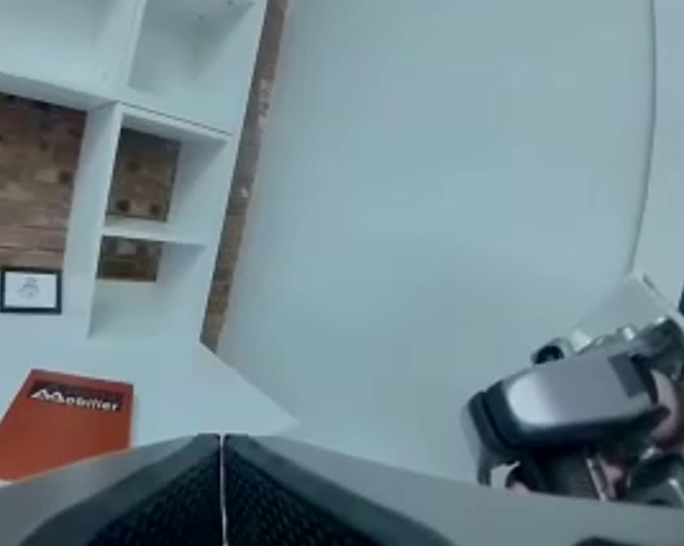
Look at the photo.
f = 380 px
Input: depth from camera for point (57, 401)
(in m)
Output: approximately 0.434 meters
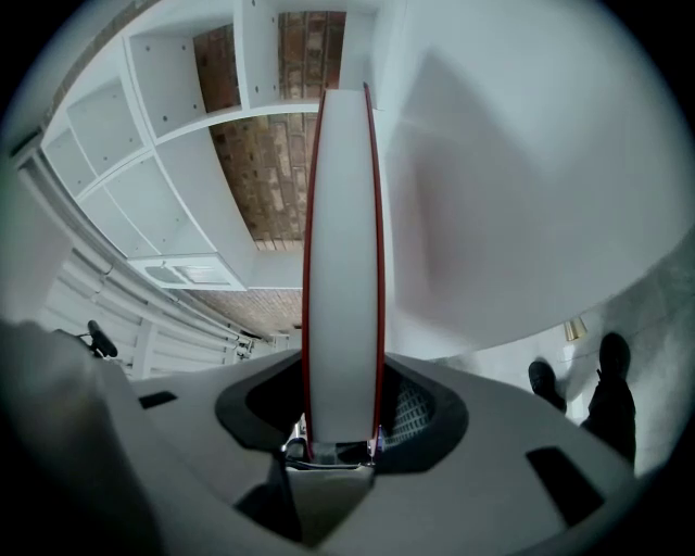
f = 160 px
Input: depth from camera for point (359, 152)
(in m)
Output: approximately 0.092 meters
